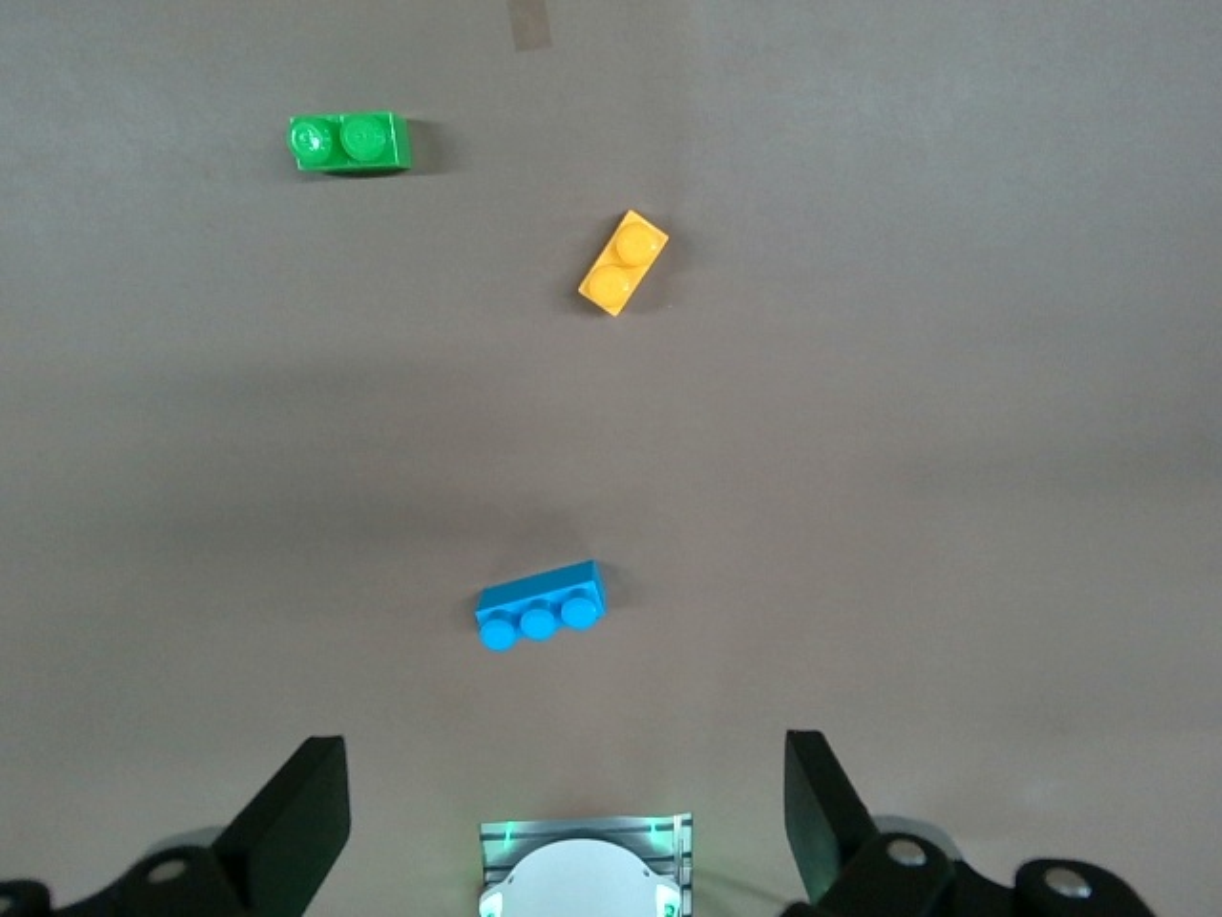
**Question:** Compute the depth of the yellow block in camera coordinates. In metres, please.
**Answer:** 0.480

**Question:** Depth estimate for the green two-stud brick at (346, 142), please. In metres, please.
**Answer:** 0.443

**Question:** Length of the yellow block in metres?
**Answer:** 0.062

**Question:** I'm wondering whether the yellow block is less wide than 0.07 meters. True or false?
**Answer:** True.

**Question:** I need the actual distance from the green two-stud brick at (346, 142) to the blue three-stud brick at (541, 608), not the on-screen one. In metres, please.
**Answer:** 0.336

